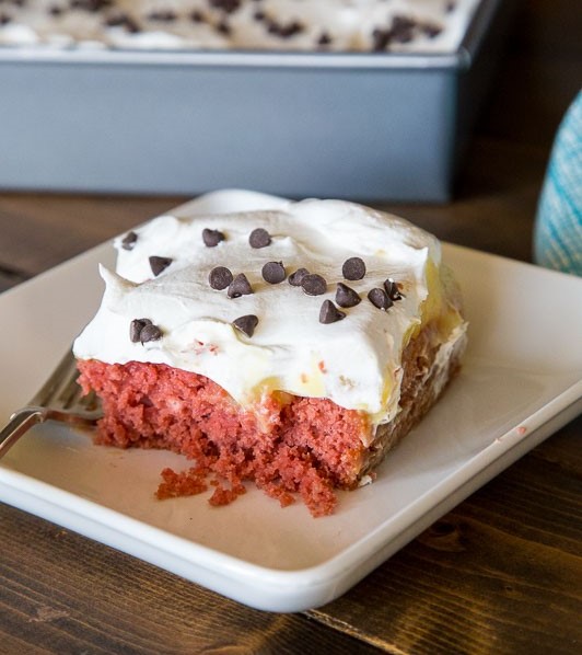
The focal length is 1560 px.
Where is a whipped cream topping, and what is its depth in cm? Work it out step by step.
Pixel: (278, 308)
Edge pixels: (101, 305), (422, 301)
Apparent span = √((422 - 101)² + (305 - 301)²) = 321 px
True span ≈ 8.4 cm
Depth = focal length · true span / apparent span = 1560 · 8.4 / 321 = 40.8 cm
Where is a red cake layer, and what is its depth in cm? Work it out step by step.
Pixel: (230, 435)
Edge pixels: (81, 385), (361, 468)
Apparent span = √((361 - 81)² + (468 - 385)²) = 292 px
True span ≈ 7.7 cm
Depth = focal length · true span / apparent span = 1560 · 7.7 / 292 = 41.1 cm
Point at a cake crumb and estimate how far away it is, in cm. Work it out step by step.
Pixel: (181, 483)
Edge pixels: (158, 489), (205, 479)
Apparent span = √((205 - 158)² + (489 - 479)²) = 48 px
True span ≈ 1.2 cm
Depth = focal length · true span / apparent span = 1560 · 1.2 / 48 = 39.0 cm
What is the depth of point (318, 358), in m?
0.39
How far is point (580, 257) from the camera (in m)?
0.49
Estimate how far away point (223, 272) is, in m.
0.41
